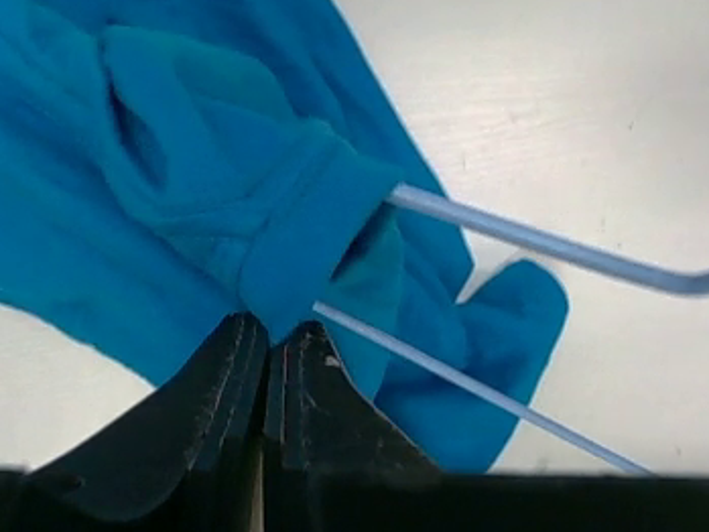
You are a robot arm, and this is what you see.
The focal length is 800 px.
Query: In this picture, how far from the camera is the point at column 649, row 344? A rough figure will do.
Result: 48 centimetres
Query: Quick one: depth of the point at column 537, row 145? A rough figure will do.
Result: 45 centimetres
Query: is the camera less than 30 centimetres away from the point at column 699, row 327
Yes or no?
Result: No
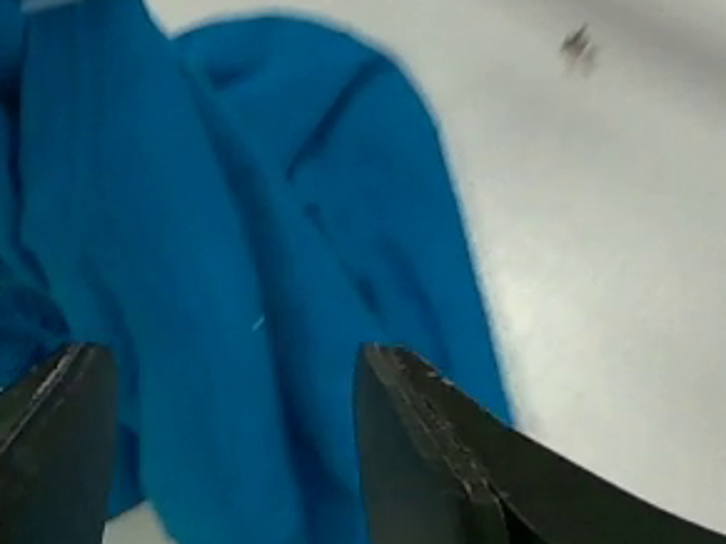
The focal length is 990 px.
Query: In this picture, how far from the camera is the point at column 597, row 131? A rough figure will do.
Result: 41 centimetres
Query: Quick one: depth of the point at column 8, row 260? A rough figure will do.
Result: 29 centimetres
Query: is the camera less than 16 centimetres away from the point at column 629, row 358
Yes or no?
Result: No
